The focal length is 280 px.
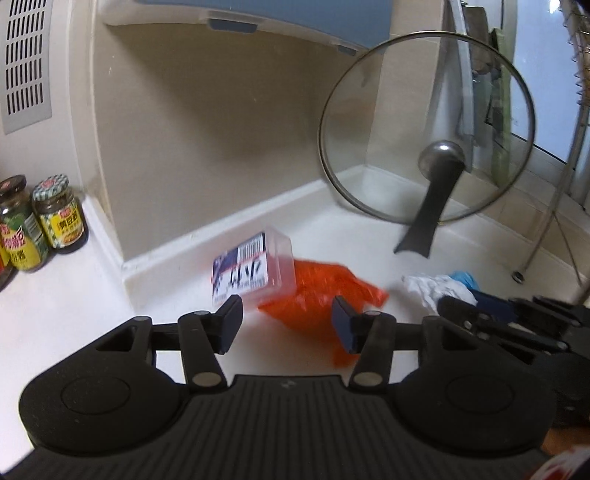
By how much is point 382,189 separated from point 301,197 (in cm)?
20.8

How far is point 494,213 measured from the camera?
1.281 ft

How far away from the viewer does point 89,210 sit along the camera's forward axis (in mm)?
292

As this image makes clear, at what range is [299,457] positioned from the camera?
3.7 cm

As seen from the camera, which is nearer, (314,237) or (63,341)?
(63,341)

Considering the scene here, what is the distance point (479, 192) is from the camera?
0.395m

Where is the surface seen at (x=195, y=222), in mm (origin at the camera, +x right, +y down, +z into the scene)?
(-94, -10, 271)

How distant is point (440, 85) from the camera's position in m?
0.388

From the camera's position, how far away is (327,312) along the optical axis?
21.8 centimetres

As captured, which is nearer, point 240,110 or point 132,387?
point 132,387

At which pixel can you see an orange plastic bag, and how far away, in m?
(316, 300), 0.221 m

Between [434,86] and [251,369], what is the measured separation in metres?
0.503

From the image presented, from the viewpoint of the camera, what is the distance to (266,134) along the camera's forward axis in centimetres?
29.2

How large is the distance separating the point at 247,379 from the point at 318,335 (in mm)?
193

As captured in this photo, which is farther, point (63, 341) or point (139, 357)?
point (63, 341)

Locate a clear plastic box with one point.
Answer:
(254, 269)

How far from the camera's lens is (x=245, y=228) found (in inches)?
12.39

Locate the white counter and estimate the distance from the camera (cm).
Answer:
(73, 318), 22.0 cm

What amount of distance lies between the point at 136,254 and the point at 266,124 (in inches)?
7.49

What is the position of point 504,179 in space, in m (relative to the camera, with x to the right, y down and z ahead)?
(0.365, -0.089, 0.353)
